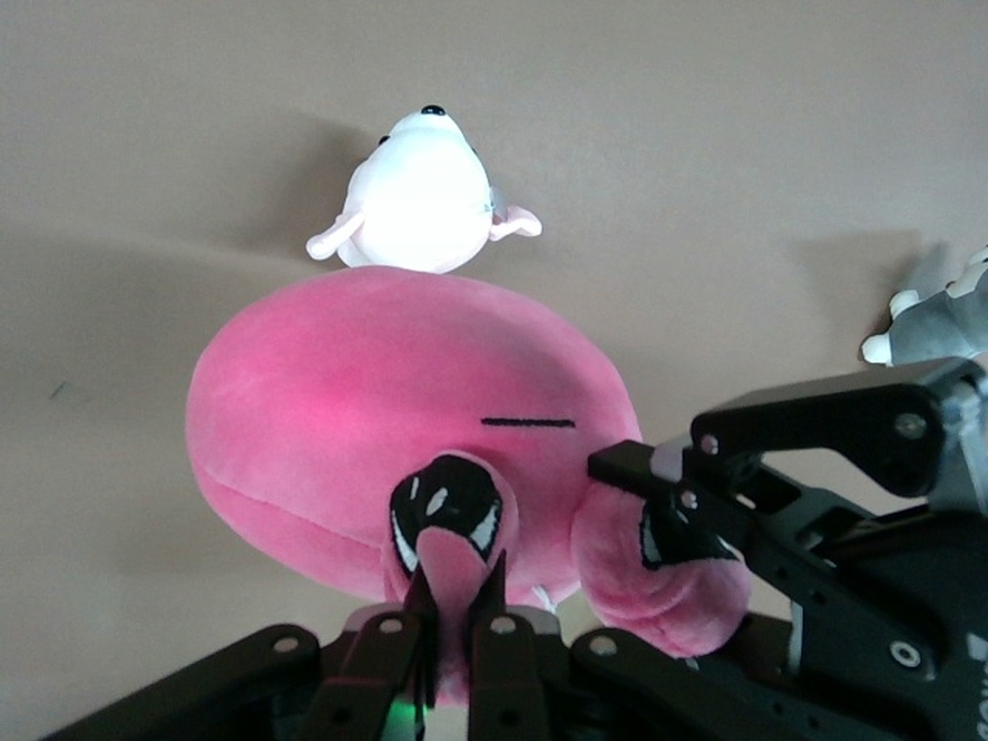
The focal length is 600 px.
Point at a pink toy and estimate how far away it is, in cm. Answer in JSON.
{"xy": [392, 420], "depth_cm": 18.1}
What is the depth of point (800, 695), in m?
0.151
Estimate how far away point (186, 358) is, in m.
0.510
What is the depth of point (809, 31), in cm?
63.3
